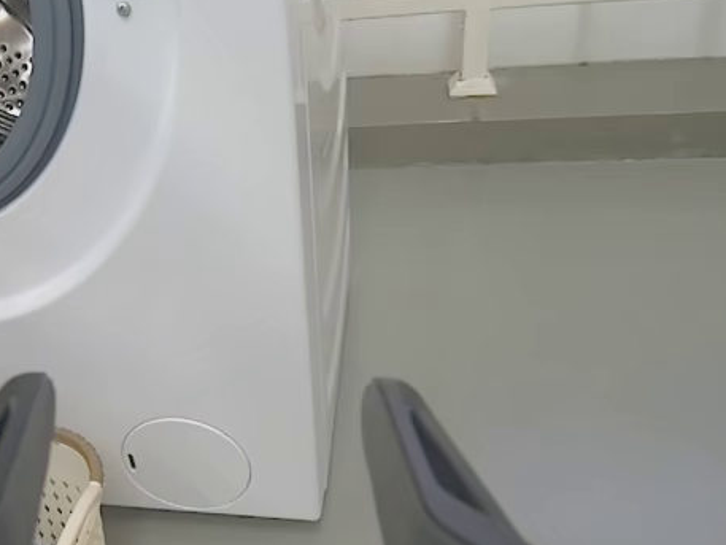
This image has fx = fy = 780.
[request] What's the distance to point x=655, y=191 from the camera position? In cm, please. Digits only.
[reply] 116.8
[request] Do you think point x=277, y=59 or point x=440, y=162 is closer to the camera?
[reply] point x=277, y=59
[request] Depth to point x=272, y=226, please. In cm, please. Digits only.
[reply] 49.2
